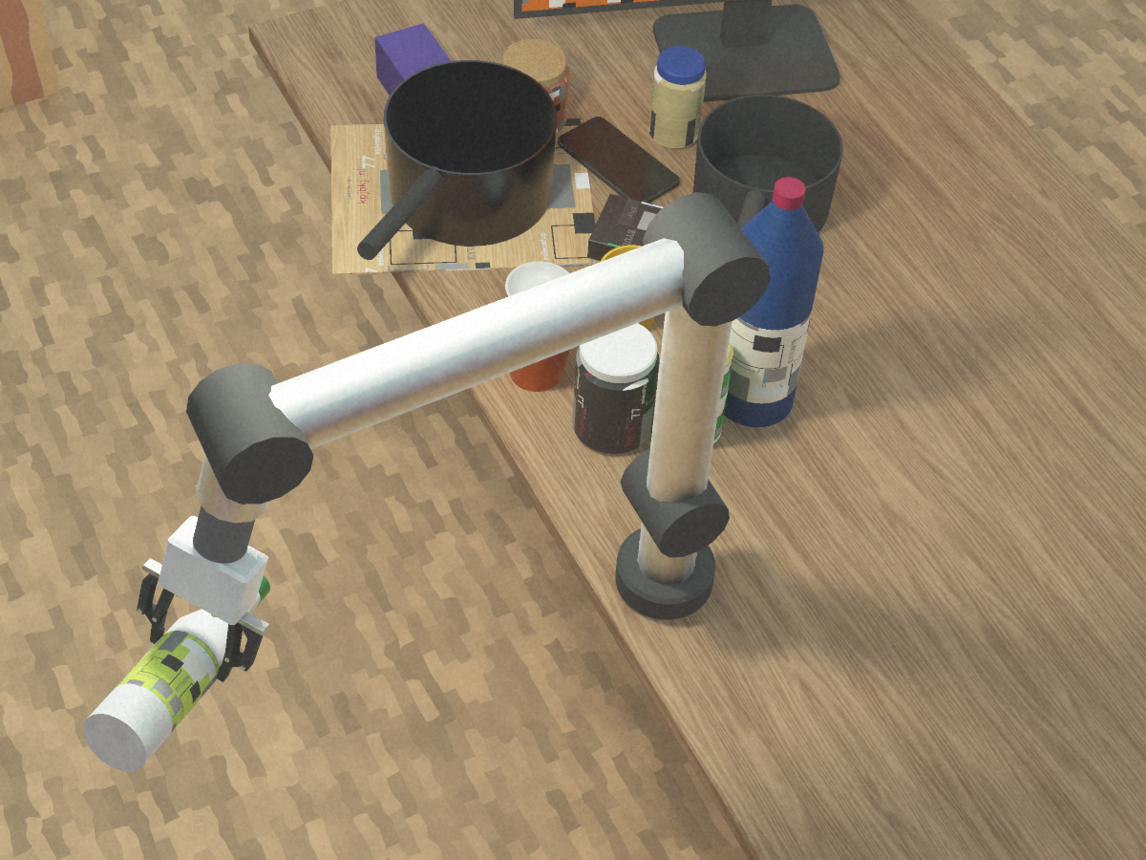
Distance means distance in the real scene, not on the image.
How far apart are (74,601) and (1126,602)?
4.683ft

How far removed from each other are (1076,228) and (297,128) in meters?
1.481

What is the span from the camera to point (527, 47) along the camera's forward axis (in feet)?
7.473

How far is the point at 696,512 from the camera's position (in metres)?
1.749

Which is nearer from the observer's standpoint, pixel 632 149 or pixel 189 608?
pixel 632 149

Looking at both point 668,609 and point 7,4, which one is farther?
point 7,4

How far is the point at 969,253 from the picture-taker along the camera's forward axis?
221.8 cm

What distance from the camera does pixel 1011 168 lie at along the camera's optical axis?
231.7cm

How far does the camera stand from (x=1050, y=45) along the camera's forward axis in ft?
11.339

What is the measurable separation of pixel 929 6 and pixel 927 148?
1283 mm

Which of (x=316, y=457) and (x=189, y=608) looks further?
(x=316, y=457)

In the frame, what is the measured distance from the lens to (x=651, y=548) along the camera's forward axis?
1818mm

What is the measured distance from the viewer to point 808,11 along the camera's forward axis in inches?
97.78

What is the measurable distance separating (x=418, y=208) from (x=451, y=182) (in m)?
0.074

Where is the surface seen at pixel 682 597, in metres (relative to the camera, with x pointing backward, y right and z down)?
(-1.844, 0.108, 0.165)

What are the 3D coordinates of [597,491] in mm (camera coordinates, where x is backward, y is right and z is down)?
(-1968, 26, 65)

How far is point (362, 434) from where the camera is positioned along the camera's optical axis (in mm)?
2800
